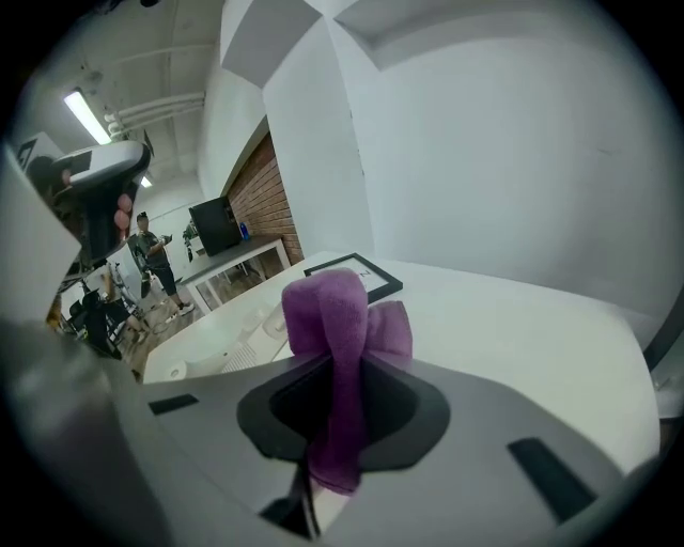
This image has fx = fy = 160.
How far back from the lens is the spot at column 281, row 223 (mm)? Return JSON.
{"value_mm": 1206}

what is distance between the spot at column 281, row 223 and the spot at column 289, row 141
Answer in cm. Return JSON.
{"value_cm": 81.4}

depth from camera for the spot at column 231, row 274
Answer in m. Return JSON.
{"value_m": 3.013}

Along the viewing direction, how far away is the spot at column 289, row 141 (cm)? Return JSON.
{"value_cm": 45.7}

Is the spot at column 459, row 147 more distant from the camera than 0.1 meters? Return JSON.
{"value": true}

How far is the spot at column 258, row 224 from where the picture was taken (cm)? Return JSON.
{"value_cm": 160.5}

